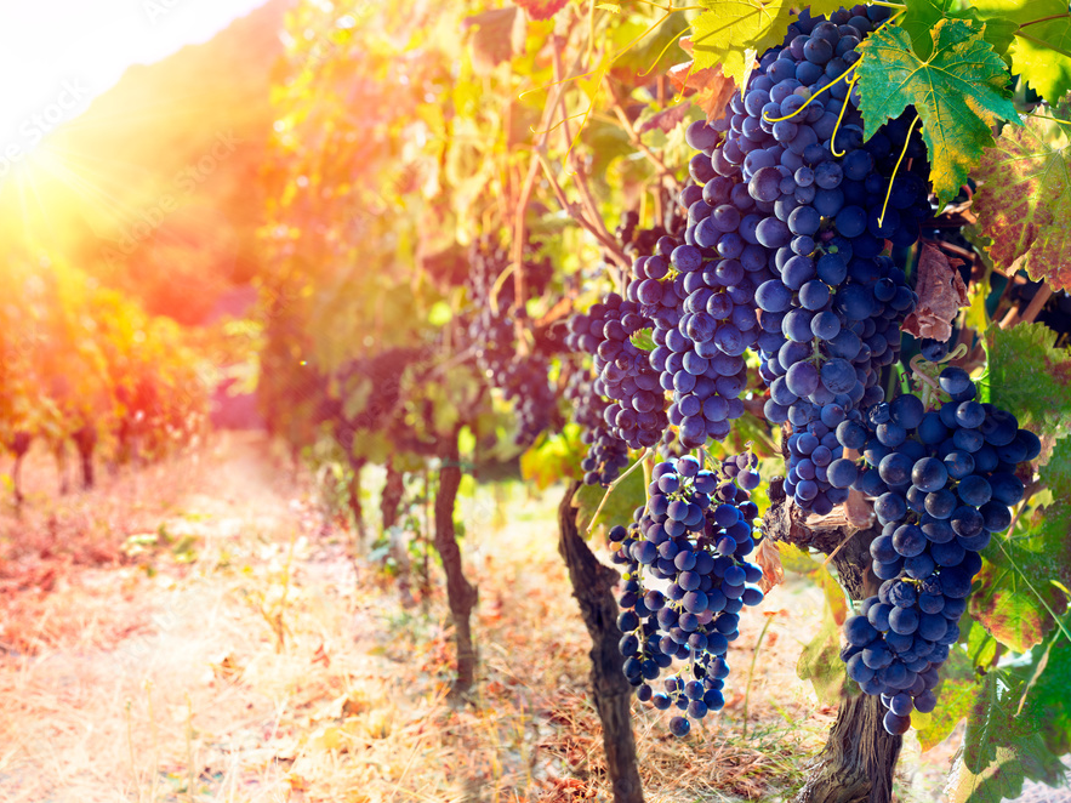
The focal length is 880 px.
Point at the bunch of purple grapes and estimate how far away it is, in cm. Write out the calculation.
Pixel: (927, 530)
Endpoints: (887, 730), (960, 370)
Apparent span = √((960 - 887)² + (730 - 370)²) = 367 px
True span ≈ 21.4 cm
Distance = focal length · true span / apparent span = 880 · 21.4 / 367 = 51.3 cm
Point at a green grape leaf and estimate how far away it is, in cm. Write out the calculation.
Pixel: (938, 95)
Endpoints: (882, 29), (984, 148)
Apparent span = √((984 - 882)² + (148 - 29)²) = 157 px
True span ≈ 8.5 cm
Distance = focal length · true span / apparent span = 880 · 8.5 / 157 = 47.6 cm
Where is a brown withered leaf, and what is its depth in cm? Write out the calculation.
Pixel: (935, 295)
Endpoints: (930, 339), (941, 251)
Apparent span = √((941 - 930)² + (339 - 251)²) = 89 px
True span ≈ 5.4 cm
Distance = focal length · true span / apparent span = 880 · 5.4 / 89 = 53.4 cm
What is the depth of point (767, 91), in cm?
51.5
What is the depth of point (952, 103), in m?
0.478
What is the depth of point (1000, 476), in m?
0.495
